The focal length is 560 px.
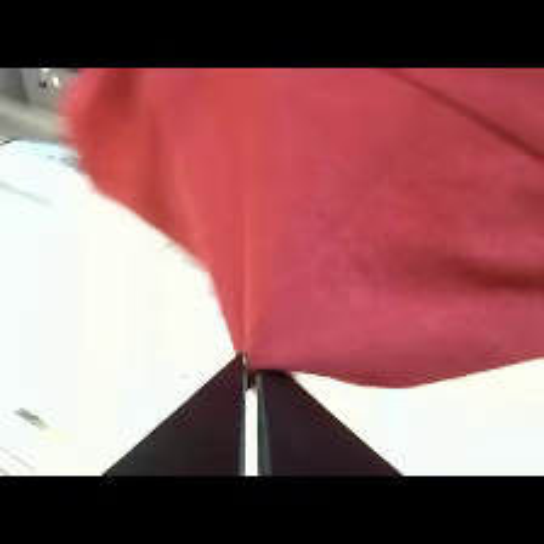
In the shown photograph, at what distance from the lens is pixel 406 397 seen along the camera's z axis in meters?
0.25

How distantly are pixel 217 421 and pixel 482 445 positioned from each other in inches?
6.44

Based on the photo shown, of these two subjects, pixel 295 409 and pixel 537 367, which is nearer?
pixel 295 409

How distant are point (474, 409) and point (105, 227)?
0.656 ft

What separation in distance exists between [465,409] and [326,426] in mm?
139

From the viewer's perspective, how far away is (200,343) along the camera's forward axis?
1.009ft

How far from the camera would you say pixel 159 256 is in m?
0.29

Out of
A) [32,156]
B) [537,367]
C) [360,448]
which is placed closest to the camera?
[360,448]

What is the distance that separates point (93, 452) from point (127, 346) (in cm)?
16.9

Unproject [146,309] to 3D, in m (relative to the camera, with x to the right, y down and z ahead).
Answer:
(-0.051, 0.005, 0.319)

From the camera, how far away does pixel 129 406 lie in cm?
39.5

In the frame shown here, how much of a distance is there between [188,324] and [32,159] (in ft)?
0.40

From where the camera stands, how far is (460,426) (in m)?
0.24

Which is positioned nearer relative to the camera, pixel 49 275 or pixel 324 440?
pixel 324 440

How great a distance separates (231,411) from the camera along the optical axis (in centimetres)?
12.5

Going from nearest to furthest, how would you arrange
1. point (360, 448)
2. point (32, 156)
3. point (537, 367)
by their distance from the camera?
1. point (360, 448)
2. point (537, 367)
3. point (32, 156)

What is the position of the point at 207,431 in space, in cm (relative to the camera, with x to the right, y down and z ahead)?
(-0.6, 2.7, 11.4)

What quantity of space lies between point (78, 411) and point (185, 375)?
0.16 metres

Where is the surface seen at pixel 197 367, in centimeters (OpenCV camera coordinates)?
(-2.2, 3.8, 32.1)

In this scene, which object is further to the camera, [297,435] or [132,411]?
[132,411]

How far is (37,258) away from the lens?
355 millimetres

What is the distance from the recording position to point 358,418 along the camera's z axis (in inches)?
10.67

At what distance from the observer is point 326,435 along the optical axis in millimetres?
112
